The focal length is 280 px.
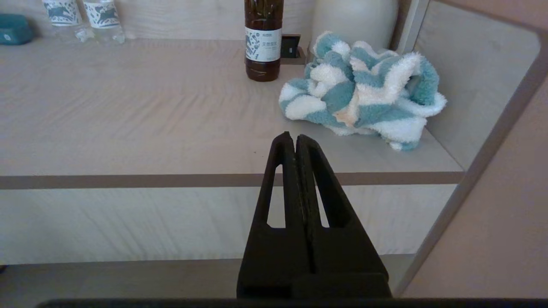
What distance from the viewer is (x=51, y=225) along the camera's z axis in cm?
34.2

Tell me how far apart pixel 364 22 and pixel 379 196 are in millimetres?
269

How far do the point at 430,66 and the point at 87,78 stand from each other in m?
0.55

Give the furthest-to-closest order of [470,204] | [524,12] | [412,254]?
[412,254] → [470,204] → [524,12]

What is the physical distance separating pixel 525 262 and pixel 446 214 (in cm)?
9.8

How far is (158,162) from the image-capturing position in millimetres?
328

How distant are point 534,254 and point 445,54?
0.24 metres

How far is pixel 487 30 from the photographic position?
288 millimetres

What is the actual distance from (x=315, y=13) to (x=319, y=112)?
0.801ft

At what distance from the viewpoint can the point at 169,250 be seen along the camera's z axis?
0.39 metres

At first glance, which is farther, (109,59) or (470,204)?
(109,59)

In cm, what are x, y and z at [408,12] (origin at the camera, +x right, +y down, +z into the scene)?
(18.9, -20.5, 38.7)

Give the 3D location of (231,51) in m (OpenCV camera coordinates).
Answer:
(-0.102, -0.247, 0.644)

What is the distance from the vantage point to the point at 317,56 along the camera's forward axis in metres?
0.40

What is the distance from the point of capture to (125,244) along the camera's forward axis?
1.235 feet

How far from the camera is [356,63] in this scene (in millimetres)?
330

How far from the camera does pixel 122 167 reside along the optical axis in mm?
317

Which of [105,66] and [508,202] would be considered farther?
[105,66]

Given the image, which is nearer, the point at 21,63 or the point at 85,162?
the point at 85,162

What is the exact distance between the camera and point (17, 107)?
1.341ft

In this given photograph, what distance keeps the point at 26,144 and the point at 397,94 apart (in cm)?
44.6

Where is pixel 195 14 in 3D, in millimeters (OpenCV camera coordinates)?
(-196, -347, 670)

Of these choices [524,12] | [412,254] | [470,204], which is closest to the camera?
[524,12]
